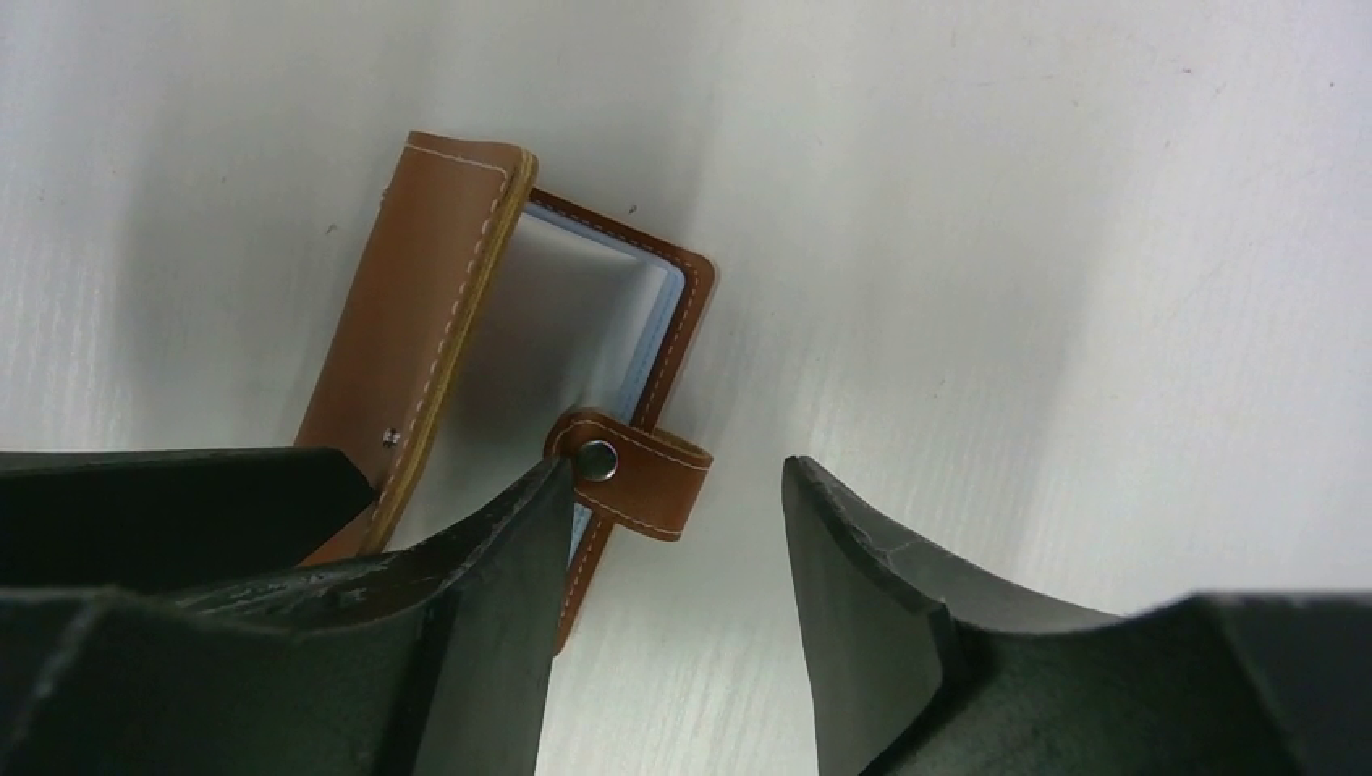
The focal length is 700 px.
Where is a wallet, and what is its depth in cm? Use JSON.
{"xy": [526, 307], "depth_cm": 16.5}
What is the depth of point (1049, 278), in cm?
16.9
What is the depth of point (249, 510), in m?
0.119
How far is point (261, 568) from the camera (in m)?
0.122
